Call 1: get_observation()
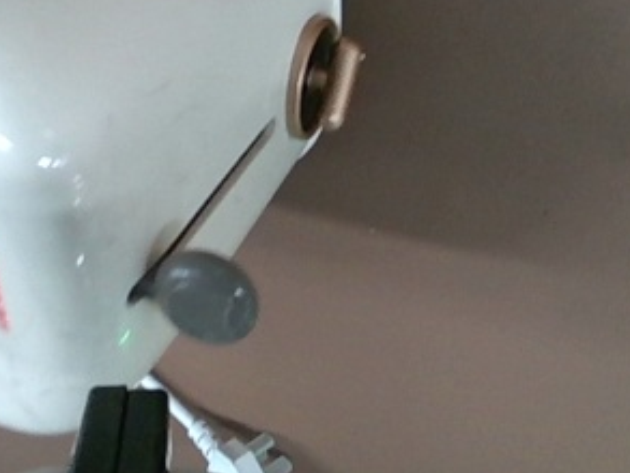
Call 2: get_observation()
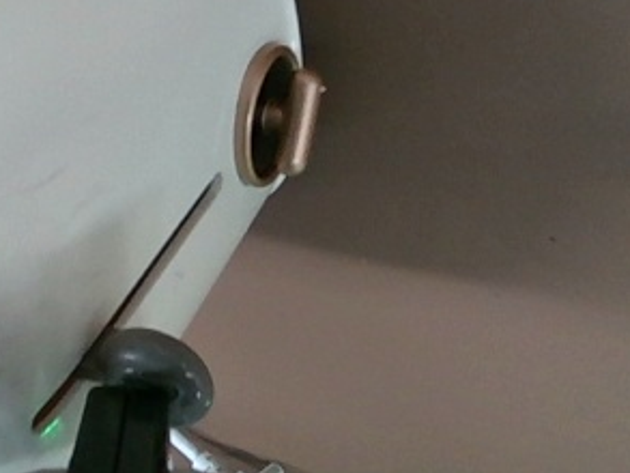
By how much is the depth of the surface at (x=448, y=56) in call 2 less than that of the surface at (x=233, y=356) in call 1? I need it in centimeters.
18.7

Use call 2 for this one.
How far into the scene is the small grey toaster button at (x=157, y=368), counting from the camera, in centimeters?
15.6

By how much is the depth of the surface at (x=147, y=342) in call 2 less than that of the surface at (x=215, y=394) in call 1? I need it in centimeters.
30.1

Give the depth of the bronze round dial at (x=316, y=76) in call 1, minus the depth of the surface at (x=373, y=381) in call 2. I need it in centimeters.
-10.5

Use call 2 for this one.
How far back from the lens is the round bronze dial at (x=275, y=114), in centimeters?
22.4

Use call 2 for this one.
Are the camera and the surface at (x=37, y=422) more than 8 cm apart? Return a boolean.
true

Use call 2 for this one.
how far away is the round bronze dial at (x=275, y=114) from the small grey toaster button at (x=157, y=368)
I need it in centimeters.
9.1

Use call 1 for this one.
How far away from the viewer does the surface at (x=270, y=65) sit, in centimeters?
22.9

